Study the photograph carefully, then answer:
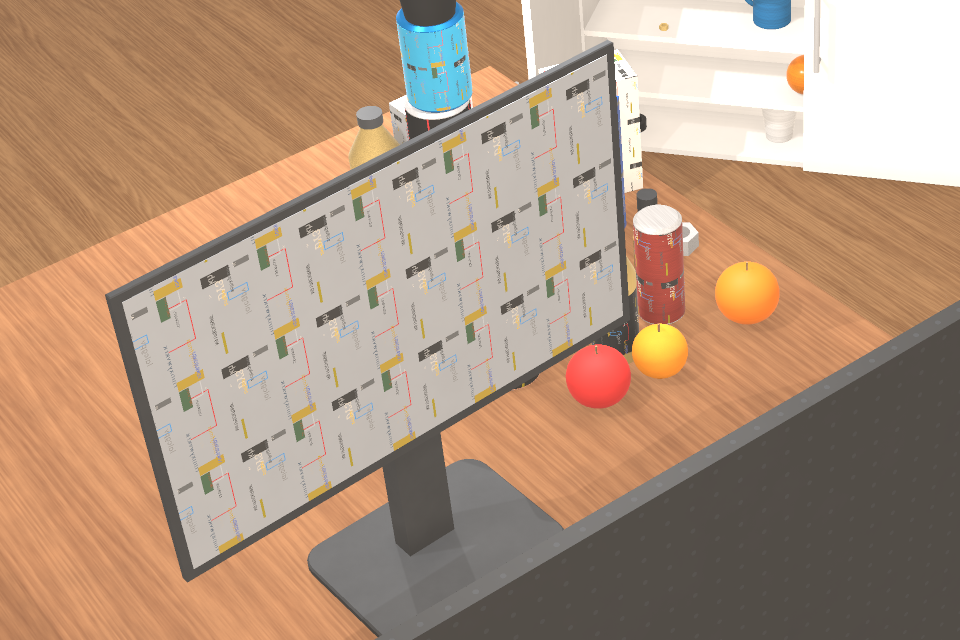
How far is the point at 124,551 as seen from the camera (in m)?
1.978

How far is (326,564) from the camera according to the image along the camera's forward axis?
1923mm

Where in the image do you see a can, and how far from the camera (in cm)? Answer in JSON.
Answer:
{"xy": [659, 264], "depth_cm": 211.7}

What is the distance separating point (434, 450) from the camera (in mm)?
1869

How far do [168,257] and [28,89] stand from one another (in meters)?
2.186

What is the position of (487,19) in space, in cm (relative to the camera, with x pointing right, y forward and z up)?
(1.7, 445.5, 68.7)

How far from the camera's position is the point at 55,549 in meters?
1.990

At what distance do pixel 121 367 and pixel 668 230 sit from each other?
638mm

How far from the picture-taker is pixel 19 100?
4373 mm

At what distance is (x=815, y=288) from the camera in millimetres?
2201

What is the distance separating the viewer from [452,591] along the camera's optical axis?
1879mm

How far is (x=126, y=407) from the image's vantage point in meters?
2.154

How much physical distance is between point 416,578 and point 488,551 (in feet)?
0.251

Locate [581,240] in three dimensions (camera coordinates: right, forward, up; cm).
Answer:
(9.6, 184.7, 7.5)

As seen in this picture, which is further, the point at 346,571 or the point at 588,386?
the point at 588,386

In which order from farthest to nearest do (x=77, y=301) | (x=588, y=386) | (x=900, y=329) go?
(x=900, y=329) > (x=77, y=301) > (x=588, y=386)

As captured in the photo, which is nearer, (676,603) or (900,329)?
(676,603)

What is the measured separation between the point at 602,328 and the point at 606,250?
0.302 feet
